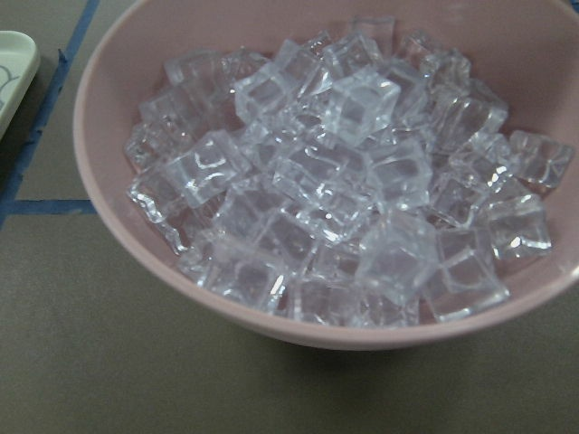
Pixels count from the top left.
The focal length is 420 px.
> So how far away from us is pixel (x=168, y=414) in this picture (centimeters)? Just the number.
18.6
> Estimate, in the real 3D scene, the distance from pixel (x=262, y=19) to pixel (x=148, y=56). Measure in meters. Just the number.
0.069
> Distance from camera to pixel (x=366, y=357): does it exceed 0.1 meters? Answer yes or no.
yes
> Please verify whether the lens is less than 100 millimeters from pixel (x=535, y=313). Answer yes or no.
no
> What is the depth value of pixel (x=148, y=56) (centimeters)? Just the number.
19.2
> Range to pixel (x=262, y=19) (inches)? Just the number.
8.9
